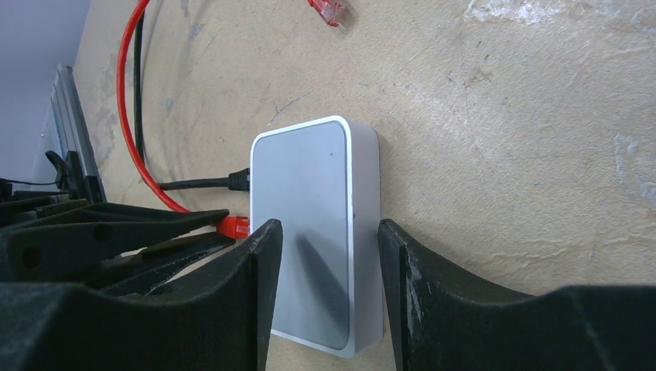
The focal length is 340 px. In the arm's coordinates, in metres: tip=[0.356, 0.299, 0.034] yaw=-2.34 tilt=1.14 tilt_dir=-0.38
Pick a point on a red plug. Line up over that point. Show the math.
Red plug: pixel (233, 226)
Where the gripper would land: (329, 249)
Error right in the picture: about -0.078 m
Error up in the picture: about 0.015 m
Picture right, in the arm's axes = (cos(yaw), sin(yaw)) = (cos(-2.34), sin(-2.34)) = (-0.696, -0.718)
Picture up, in the arm's axes = (-sin(yaw), cos(yaw)) = (0.718, -0.696)
Move = error right * picture right + error up * picture up = -0.078 * (-0.696, -0.718) + 0.015 * (0.718, -0.696) = (0.065, 0.046) m
Target = tip + move = (0.356, 0.299) + (0.065, 0.046) = (0.421, 0.345) m
Distance to move = sqrt(0.065^2 + 0.046^2) = 0.080 m
Lined up before moving (within 0.02 m)? 0.080 >= 0.02, so no
